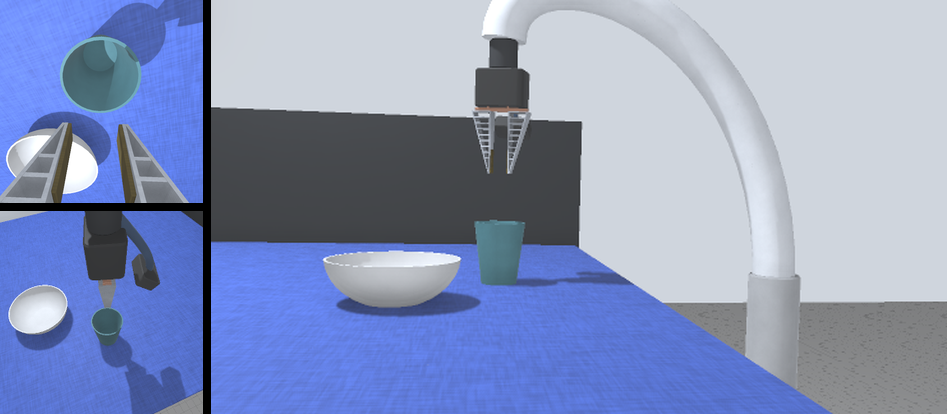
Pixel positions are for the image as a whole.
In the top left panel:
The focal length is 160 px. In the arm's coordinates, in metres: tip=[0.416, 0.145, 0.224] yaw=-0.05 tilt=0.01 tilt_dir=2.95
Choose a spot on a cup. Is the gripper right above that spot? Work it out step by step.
Cup: pixel (100, 74)
Going straight down, the gripper lands at: (98, 53)
Error right in the picture ≈ 0.005 m
Error up in the picture ≈ -0.031 m
Picture right, in the arm's axes = (cos(yaw), sin(yaw)) = (cos(-0.05), sin(-0.05)) = (0.999, -0.050)
Picture up, in the arm's axes = (-sin(yaw), cos(yaw)) = (0.050, 0.999)
Move = error right · picture right + error up · picture up = 0.005 · (0.999, -0.050) + (-0.031) · (0.050, 0.999) = (0.003, -0.031) m
New position = tip + move = (0.416, 0.145) + (0.003, -0.031) = (0.419, 0.114) m
Distance to move = √(0.003² + (-0.031)²) = 0.031 m
Lined up (within 0.02 m)? 0.031 ≥ 0.02, so no
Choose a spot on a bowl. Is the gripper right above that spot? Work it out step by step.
Bowl: pixel (78, 164)
Going straight down, the gripper lands at: (98, 53)
Error right in the picture ≈ -0.043 m
Error up in the picture ≈ -0.262 m
Picture right, in the arm's axes = (cos(yaw), sin(yaw)) = (cos(-0.05), sin(-0.05)) = (0.999, -0.050)
Picture up, in the arm's axes = (-sin(yaw), cos(yaw)) = (0.050, 0.999)
Move = error right · picture right + error up · picture up = -0.043 · (0.999, -0.050) + (-0.262) · (0.050, 0.999) = (-0.056, -0.260) m
New position = tip + move = (0.416, 0.145) + (-0.056, -0.260) = (0.360, -0.115) m
Distance to move = √((-0.056)² + (-0.260)²) = 0.266 m
Lined up (within 0.02 m)? 0.266 ≥ 0.02, so no
